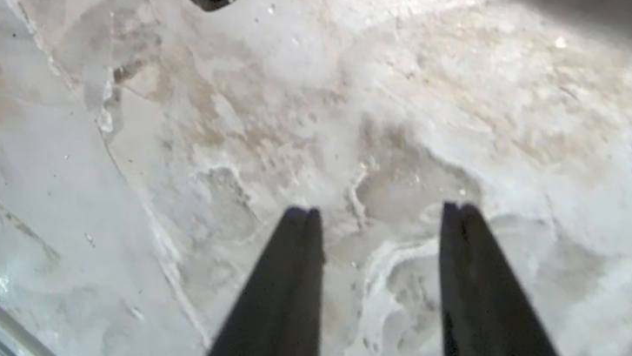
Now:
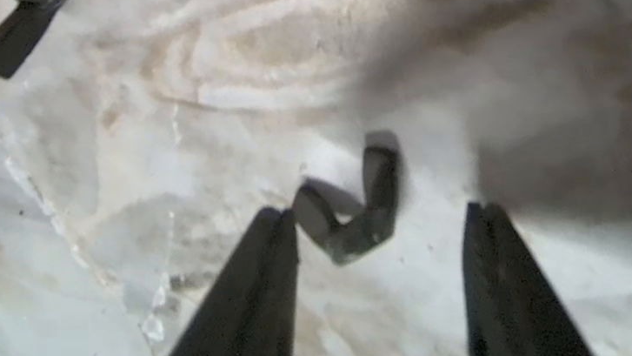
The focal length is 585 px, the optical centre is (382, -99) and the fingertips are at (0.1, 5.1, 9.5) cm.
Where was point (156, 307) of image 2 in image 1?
[105, 101]
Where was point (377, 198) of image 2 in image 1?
out of view
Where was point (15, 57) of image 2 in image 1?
out of view
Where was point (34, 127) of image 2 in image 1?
out of view
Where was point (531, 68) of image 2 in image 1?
out of view
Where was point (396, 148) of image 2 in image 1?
out of view
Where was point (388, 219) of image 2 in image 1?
out of view
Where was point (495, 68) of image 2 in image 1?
out of view
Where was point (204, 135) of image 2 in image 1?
out of view
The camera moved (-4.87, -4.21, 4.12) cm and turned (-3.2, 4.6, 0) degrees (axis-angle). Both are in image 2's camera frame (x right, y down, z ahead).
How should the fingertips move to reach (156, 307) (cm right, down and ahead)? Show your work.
Match in image 1: (105, 101)
Lens distortion: small
Without the rotation = (105, 101) rotated by (3.2, -4.6, 0) degrees = (51, 73)
Shift in y = 73 - 307 = -234 px
Pixels from centre = 73 - (-99) = 172 px
Depth = (focal length · move down - pixels from centre · move ahead) / shift = (585 · (-4.21) - 172 · 4.12) / (-234) = (-2462.85 - 708.64) / (-234) = -3171.49 / (-234) = 13.6 cm
Right of the camera ≈ -5.2 cm
Down from the camera ≈ 8.8 cm
Offset = (right, down, depth) - fingertips = (-5.2, 8.8, 13.6) - (0.1, 5.1, 9.5) = (-5.3, 3.7, 4.1) cm
If I closed now, would that point be between the fingertips? no
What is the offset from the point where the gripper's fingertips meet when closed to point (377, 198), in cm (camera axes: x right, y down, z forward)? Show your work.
Match in image 1: out of view, so can't triangulate
Depth ≈ 10.2 cm
Right of the camera ≈ -0.1 cm
Down from the camera ≈ 4.8 cm
Offset = (right, down, depth) - fingertips = (-0.1, 4.8, 10.2) - (0.1, 5.1, 9.5) = (-0.2, -0.3, 0.7) cm
If I closed now, would that point be between the fingertips? maybe
